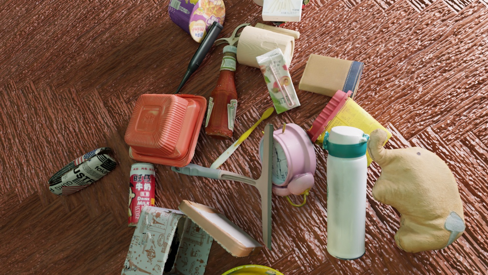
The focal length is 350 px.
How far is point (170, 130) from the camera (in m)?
0.724
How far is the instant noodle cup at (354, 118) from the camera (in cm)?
65.7
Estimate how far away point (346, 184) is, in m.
0.559
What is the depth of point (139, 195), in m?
0.731
